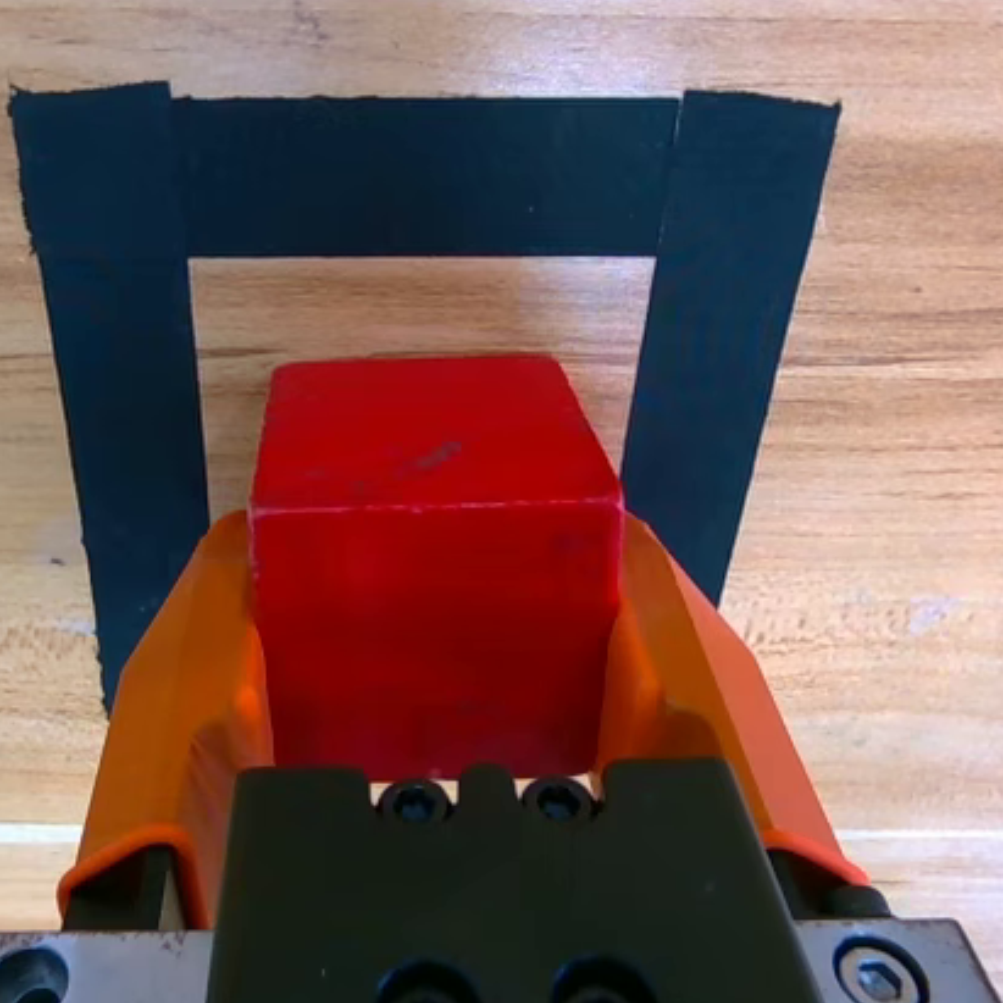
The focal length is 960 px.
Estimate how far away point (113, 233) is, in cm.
12.6
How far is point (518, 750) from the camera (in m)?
0.121
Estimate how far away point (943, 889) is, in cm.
19.1
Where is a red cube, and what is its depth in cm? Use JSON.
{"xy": [438, 503], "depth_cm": 10.6}
